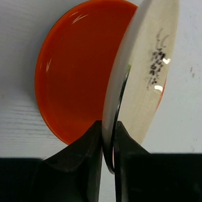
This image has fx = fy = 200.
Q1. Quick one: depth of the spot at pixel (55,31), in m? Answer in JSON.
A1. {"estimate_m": 0.159}

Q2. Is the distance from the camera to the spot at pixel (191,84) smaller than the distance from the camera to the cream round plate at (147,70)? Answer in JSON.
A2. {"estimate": false}

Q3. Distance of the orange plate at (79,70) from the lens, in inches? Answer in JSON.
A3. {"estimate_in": 7.4}

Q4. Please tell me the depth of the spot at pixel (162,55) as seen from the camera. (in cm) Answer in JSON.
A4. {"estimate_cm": 19.8}

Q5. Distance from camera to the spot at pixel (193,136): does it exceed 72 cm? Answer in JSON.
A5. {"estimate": false}

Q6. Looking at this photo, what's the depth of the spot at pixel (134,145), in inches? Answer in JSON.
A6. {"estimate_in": 3.7}

